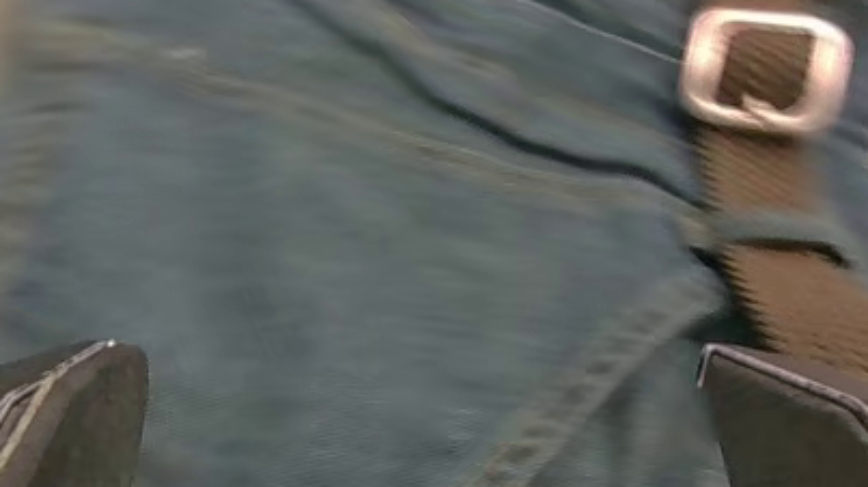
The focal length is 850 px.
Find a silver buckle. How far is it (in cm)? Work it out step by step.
Pixel: (716, 26)
Edges: (760, 129), (771, 13)
Span in pixels = sqrt((771 - 760)**2 + (129 - 13)**2) = 117 px
Real span ~ 4.2 cm
Depth = focal length * real span / span in pixels = 850 * 4.2 / 117 = 30.5 cm
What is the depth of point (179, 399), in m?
0.19
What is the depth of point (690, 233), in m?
0.25
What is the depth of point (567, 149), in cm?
26.7
